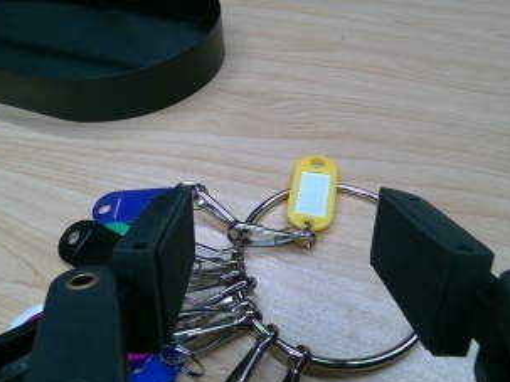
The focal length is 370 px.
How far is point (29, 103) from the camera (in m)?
0.231
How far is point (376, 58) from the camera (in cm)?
26.3
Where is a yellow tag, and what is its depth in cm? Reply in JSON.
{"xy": [315, 180], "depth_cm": 17.8}
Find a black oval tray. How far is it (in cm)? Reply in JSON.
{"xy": [76, 61], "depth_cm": 27.6}
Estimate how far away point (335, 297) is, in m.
0.147
